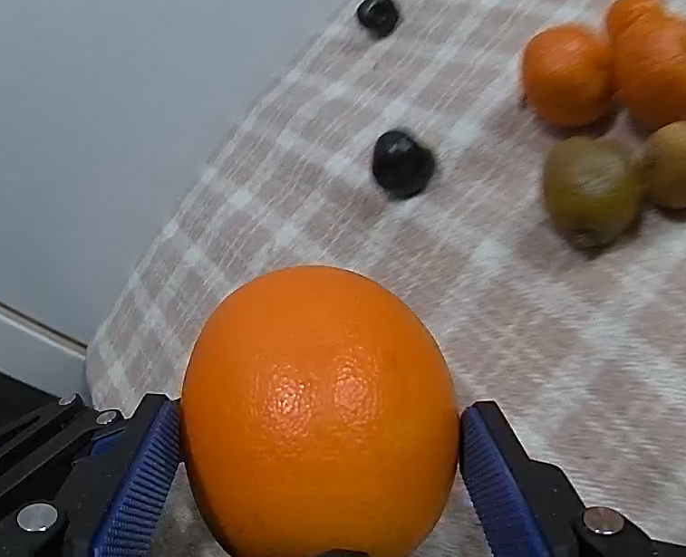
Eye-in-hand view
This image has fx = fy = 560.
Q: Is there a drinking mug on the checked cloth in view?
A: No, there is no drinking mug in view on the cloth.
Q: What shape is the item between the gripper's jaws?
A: Round, like a ball
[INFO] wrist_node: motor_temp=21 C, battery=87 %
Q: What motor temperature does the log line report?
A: The log line reports a motor temperature of 21 C.
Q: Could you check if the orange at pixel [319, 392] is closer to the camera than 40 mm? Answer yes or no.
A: No.
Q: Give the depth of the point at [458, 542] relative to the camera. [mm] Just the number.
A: 145
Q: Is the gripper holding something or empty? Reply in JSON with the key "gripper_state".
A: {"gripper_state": "holding something"}
